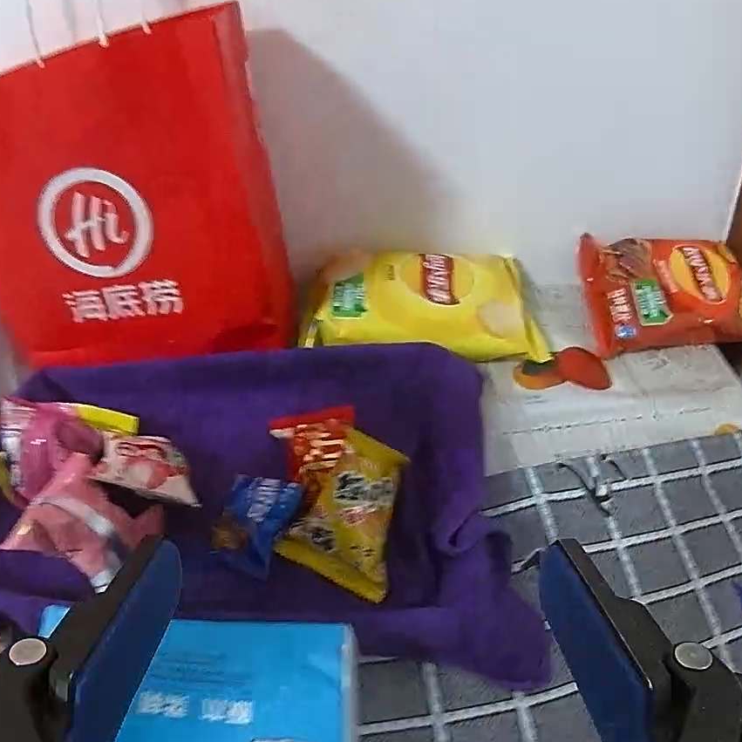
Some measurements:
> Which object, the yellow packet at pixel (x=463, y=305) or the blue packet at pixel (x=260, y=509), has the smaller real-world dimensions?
the blue packet
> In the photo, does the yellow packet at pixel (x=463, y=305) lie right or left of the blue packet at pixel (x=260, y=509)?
right
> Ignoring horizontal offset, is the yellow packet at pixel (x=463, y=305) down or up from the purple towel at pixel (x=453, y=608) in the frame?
up
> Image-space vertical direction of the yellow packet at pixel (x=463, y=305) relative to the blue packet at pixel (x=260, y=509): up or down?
up
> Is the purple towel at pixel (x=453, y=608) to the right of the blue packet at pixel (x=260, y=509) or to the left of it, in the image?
right
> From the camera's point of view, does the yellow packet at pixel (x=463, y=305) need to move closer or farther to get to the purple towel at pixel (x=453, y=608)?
closer
